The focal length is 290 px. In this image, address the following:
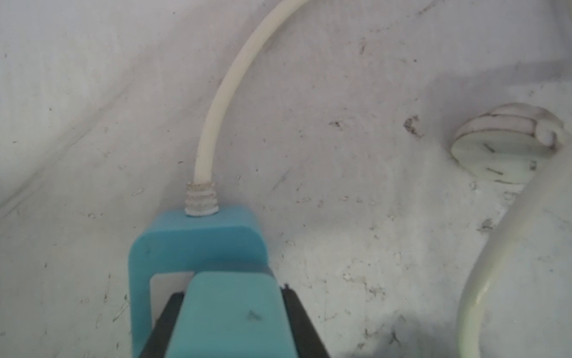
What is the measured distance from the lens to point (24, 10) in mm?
112

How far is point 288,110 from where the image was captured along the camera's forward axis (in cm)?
14.1

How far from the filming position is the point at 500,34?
0.160 metres

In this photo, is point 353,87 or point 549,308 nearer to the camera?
point 353,87

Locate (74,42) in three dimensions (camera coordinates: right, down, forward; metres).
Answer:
(-0.101, -0.061, 0.118)

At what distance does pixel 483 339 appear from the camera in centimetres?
16.4

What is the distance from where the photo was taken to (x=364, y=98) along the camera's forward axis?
148 millimetres

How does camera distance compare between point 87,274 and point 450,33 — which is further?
point 450,33

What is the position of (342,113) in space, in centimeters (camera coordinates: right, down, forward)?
(2.6, -3.0, 14.7)

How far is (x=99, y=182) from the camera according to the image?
0.125 m

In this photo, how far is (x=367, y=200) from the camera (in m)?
0.151

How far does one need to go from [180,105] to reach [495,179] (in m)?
0.148

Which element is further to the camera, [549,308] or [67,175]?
[549,308]

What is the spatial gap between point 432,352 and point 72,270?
0.554 ft

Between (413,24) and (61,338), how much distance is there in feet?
0.710

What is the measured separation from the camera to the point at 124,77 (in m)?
0.124

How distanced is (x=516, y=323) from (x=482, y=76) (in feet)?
0.357
